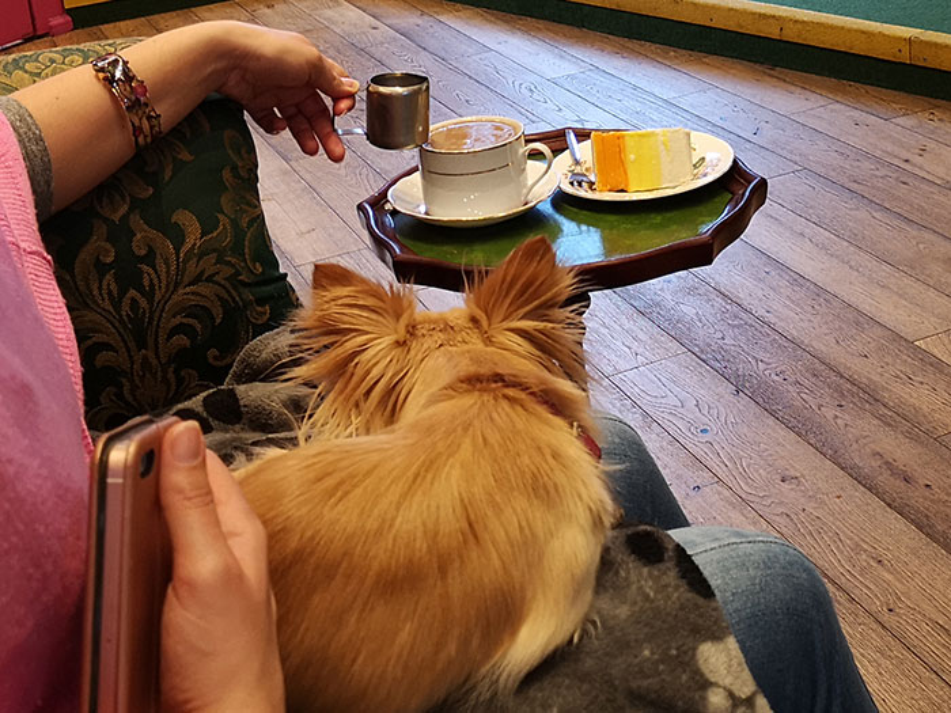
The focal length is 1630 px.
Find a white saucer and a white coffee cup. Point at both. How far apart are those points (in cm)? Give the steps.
White saucer: at (697, 147), depth ≈ 164.7 cm
White coffee cup: at (477, 167), depth ≈ 151.2 cm
Gap across the image ≈ 22.5 cm
Depth gap = 164.7 - 151.2 = 13.5 cm
Straight-line distance = √(gap across the image² + depth gap²) = √(22.5² + 13.5²) = 26.2 cm
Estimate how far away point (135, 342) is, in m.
1.374
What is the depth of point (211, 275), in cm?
140.2
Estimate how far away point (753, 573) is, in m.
1.156
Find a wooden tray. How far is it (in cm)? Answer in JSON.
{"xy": [573, 231], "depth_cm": 154.4}
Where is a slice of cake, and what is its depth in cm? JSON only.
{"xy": [641, 159], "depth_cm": 157.9}
